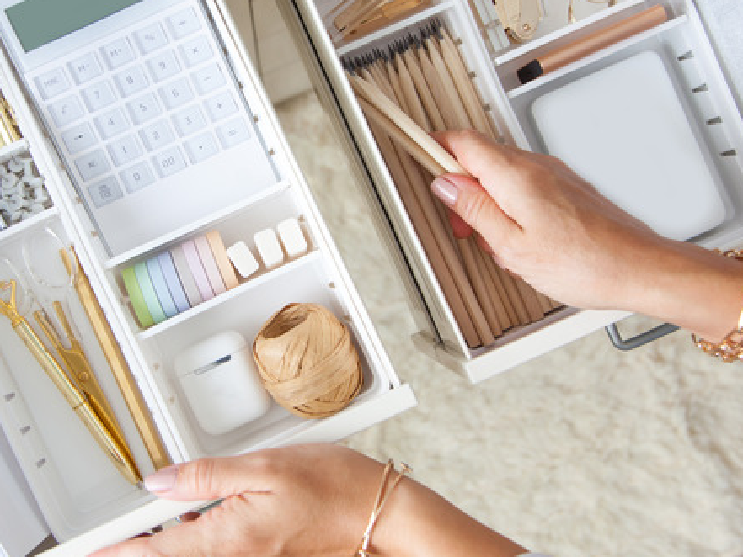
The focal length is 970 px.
Query: The white calculator at column 130, row 79 is how far from the bundle of pencils at column 440, row 106? No need to be exact.
Result: 0.18 m.
Query: The gold bangle bracelet at column 373, row 520 is less than 0.7 m from camera, true? (Y/N)
Result: Y.
Query: Looking at this photo, what's the depth of the white calculator at column 130, row 79? No need to be exact.
Result: 0.53 m.
Query: I'd like the distance from the camera to the bundle of pencils at column 440, row 106. No need to be exact.
Result: 0.56 m.
Query: Camera-to-pixel column 95, row 140 range? No need to be exact.
Result: 0.53 m.
Query: How far away does pixel column 203, row 387 sit from the point where this was shot? No need to be exact.
Result: 0.54 m.
Query: What is the distance between the camera and pixel column 144, row 189? No need to be exact.
Result: 0.54 m.
